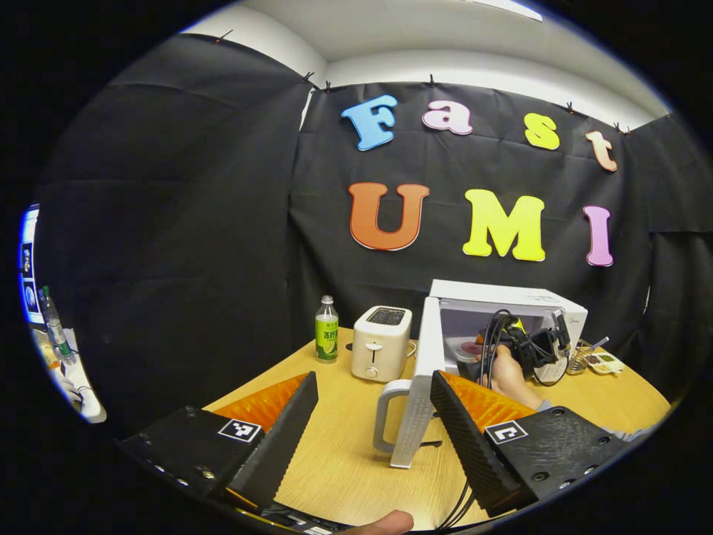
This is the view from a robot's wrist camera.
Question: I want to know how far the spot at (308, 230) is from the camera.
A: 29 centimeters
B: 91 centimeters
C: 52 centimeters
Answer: B

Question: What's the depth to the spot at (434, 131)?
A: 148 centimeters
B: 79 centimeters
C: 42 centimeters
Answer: B

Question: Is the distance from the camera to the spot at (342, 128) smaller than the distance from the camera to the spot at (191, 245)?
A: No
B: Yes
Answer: A

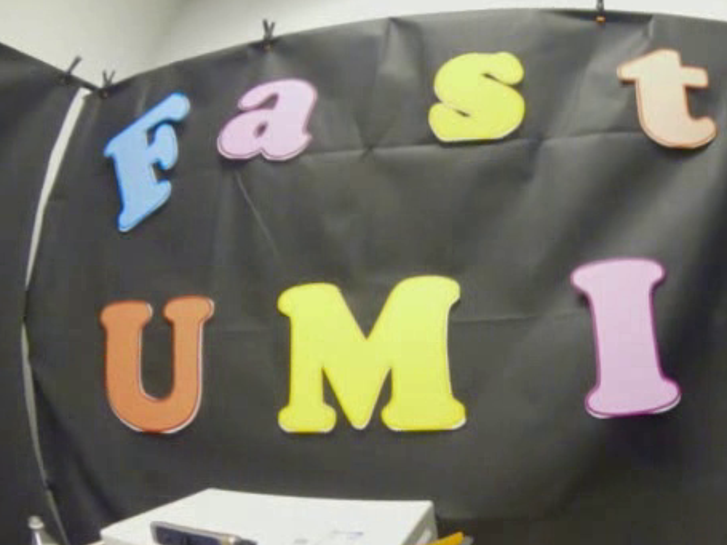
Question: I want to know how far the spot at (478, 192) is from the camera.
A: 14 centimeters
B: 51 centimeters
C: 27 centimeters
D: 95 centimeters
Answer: D

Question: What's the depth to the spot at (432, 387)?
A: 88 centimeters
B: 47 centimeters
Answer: A

